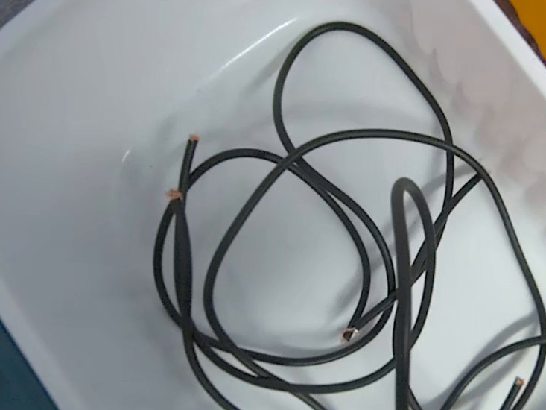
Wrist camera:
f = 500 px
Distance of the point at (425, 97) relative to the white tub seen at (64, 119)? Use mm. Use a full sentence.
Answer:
The Euclidean distance from the white tub seen at (64, 119) to the point at (425, 97) measures 130 mm.
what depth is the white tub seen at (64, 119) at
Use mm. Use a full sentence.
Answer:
Along the camera's viewing axis, the white tub seen at (64, 119) is 203 mm out.
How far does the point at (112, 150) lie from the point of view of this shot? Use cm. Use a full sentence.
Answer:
Along the camera's viewing axis, the point at (112, 150) is 22 cm out.
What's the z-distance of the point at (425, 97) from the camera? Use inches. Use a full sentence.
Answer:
Relative to the camera, the point at (425, 97) sits at a depth of 8 in.
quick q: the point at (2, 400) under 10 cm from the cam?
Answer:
no
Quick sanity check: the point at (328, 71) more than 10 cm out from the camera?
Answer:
yes
